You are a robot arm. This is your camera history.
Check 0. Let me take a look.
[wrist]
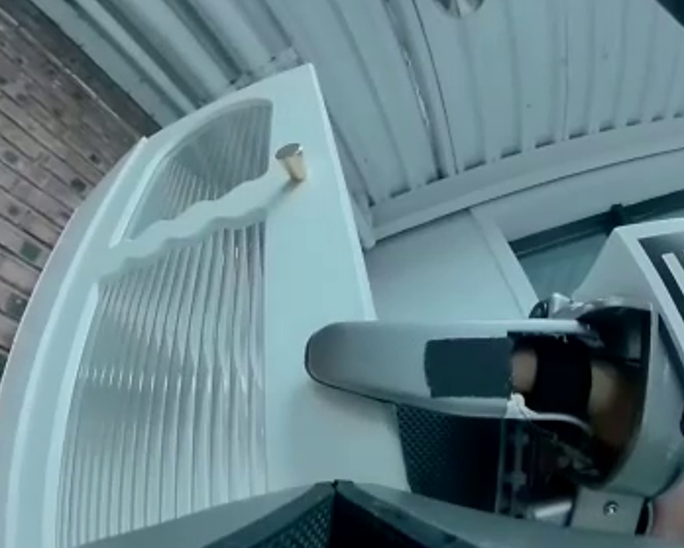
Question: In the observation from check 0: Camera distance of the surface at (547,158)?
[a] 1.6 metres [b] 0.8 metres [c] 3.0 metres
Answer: [a]

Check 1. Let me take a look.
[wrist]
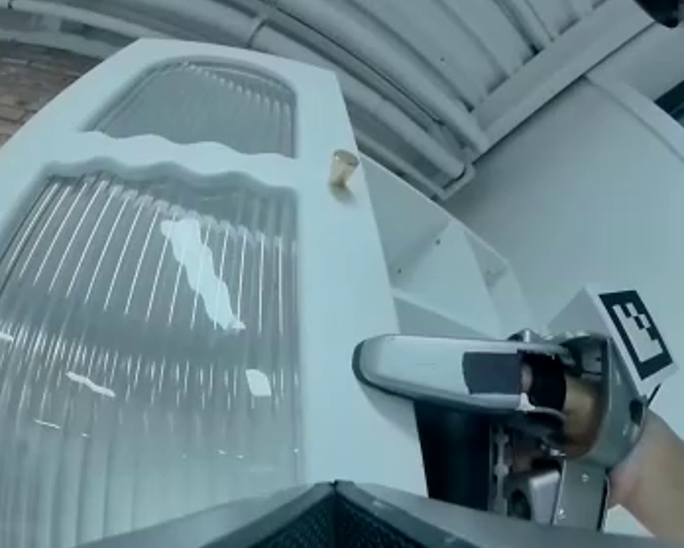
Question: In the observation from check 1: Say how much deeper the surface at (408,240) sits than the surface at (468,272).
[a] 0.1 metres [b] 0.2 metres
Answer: [a]

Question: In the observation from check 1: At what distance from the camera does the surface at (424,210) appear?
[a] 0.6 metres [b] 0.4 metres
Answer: [a]

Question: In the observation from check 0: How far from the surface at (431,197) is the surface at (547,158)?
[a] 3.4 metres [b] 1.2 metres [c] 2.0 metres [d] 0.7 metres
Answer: [d]

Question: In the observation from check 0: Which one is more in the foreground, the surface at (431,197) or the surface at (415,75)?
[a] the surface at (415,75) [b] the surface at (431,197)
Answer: [a]

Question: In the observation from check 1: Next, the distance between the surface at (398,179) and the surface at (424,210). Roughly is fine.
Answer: 0.1 metres

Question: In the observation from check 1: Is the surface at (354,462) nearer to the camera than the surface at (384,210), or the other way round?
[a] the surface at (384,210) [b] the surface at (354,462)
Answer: [b]

